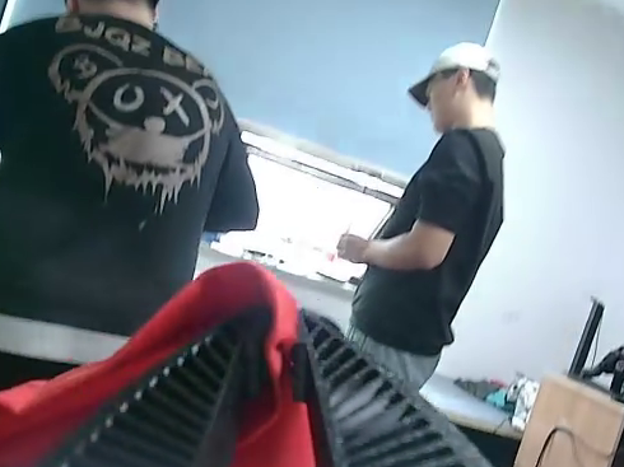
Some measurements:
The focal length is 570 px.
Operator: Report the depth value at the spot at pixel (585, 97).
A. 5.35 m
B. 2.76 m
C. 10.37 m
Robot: B
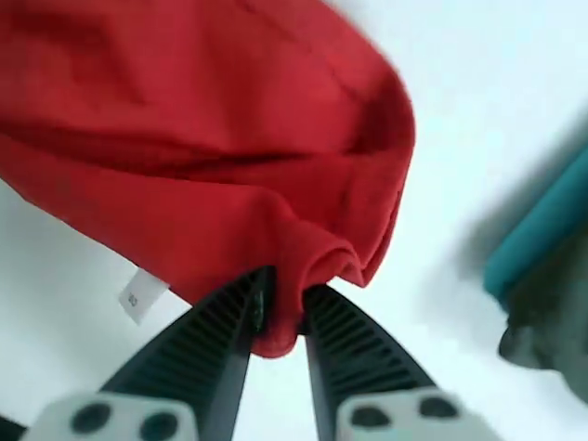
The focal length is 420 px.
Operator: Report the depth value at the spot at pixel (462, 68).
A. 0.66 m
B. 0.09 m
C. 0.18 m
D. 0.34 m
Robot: C
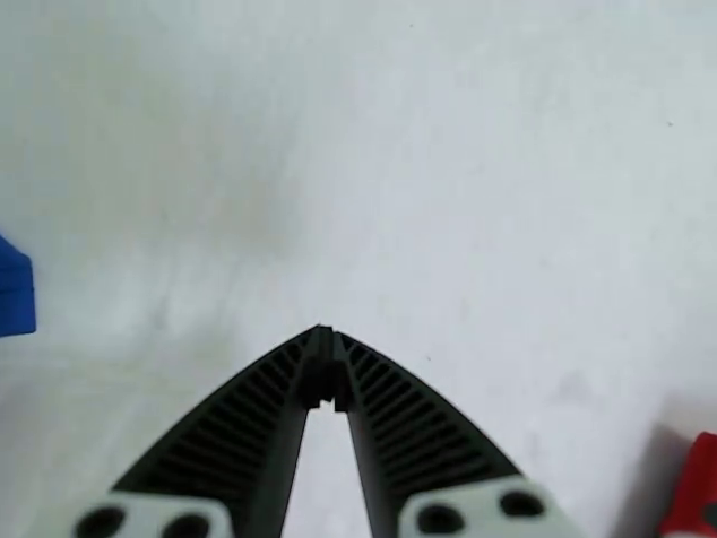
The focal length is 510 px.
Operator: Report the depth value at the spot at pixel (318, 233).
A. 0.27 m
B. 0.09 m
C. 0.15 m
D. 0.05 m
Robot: C
